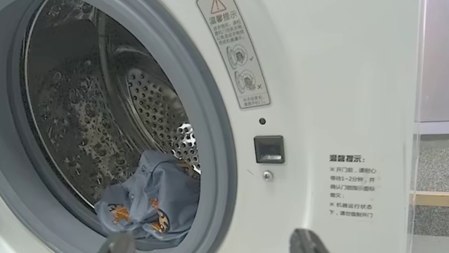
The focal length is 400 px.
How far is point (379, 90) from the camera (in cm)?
24.2
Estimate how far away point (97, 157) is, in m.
0.75
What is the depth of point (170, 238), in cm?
48.7
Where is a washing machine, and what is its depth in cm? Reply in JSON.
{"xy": [87, 30], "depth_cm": 67.3}
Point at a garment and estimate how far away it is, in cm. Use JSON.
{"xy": [147, 205], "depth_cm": 48.9}
